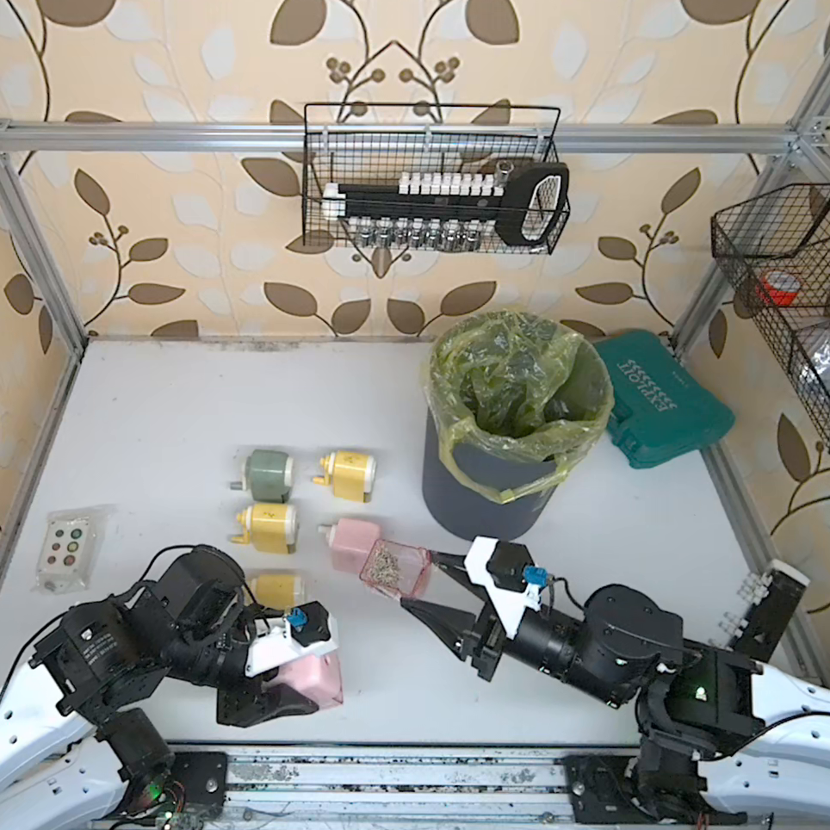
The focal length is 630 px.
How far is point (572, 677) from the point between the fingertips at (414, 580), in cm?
16.4
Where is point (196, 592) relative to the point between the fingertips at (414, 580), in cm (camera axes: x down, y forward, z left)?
-1.6, -9.2, 19.6
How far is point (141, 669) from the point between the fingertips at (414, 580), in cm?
26.7
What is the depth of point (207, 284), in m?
1.160
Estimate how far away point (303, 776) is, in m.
0.765
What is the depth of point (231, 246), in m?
1.105
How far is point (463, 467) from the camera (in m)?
0.796
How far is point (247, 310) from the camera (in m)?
1.208
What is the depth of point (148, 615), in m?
0.552
